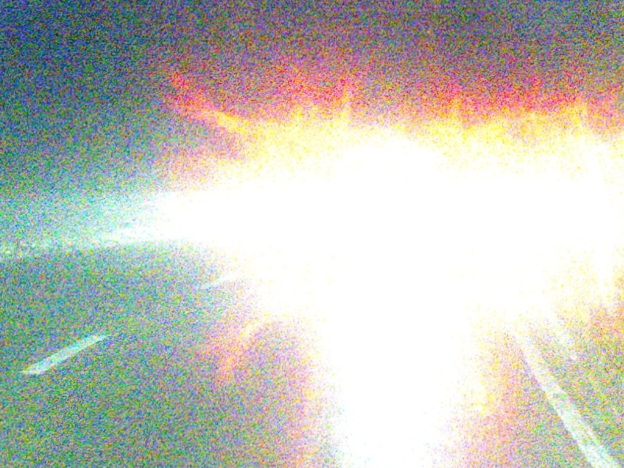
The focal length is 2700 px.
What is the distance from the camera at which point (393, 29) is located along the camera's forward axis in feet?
85.0

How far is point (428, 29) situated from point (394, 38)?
13.4 inches

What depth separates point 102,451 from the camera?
44.2 ft

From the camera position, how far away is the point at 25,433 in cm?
1413

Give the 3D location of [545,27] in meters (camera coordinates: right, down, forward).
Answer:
(3.00, -2.63, 34.61)

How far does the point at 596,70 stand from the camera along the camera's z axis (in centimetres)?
3460

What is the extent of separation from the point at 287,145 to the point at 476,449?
11.8 m

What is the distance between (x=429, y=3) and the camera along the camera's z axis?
2582 cm

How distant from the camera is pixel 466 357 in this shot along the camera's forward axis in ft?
84.4

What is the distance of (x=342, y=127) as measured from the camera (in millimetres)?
25758

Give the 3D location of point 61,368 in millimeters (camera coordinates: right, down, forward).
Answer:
(-1728, 924, 18653)

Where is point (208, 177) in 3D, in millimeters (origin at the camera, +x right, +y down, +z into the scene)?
(-986, -541, 25822)

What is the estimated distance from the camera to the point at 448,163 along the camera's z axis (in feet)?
84.4

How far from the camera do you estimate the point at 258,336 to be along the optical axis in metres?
25.8
